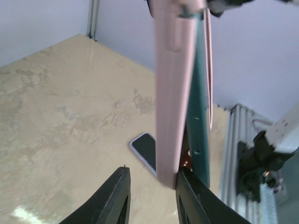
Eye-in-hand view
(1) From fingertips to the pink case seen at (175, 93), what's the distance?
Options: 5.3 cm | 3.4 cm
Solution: 5.3 cm
